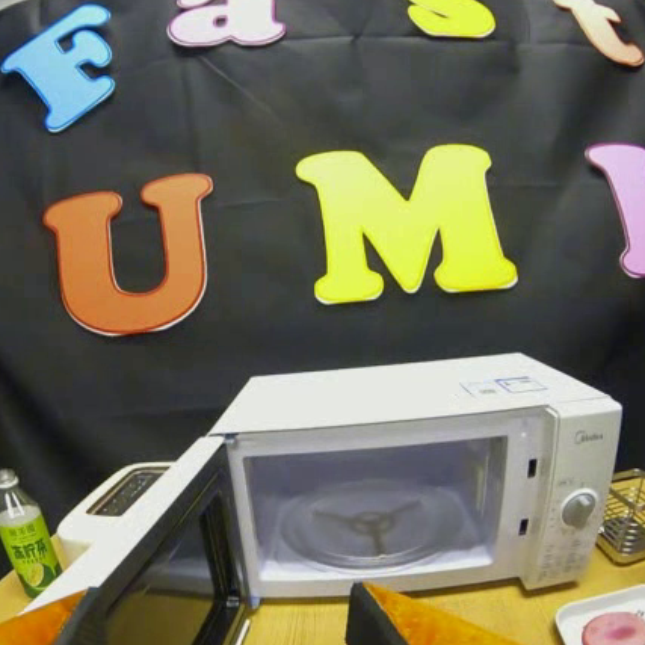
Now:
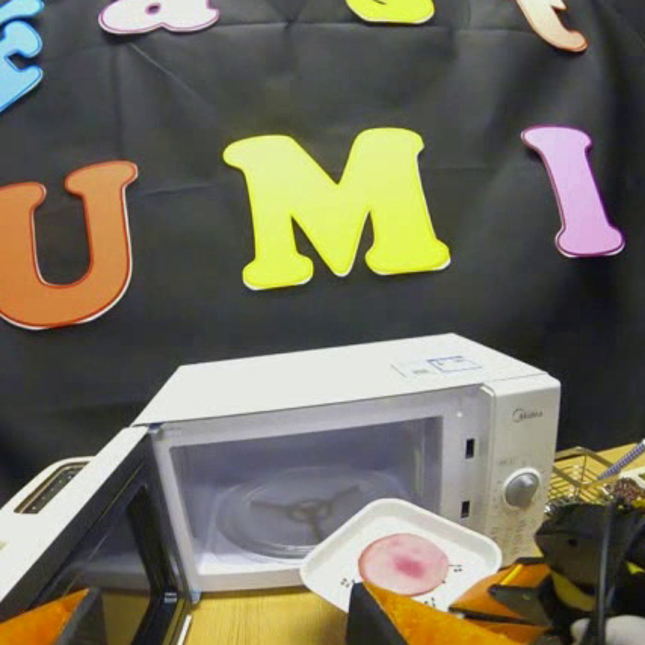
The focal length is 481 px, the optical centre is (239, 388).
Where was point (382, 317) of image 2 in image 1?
[450, 335]
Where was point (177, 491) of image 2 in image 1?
[247, 500]
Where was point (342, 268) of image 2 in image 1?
[411, 284]
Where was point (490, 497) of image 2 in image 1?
[548, 516]
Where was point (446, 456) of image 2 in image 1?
[509, 475]
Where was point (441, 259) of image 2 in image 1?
[509, 277]
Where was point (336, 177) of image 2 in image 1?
[406, 194]
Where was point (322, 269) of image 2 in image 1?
[392, 285]
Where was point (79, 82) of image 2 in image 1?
[151, 93]
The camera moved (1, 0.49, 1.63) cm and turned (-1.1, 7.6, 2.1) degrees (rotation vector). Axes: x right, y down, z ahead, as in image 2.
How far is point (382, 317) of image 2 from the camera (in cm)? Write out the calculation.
Match in image 1: (450, 335)
Lens distortion: too large to triangulate
Depth ~ 74.7 cm
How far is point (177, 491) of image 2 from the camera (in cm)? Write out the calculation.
Match in image 1: (247, 500)
Lens distortion: too large to triangulate
Depth ~ 43.0 cm
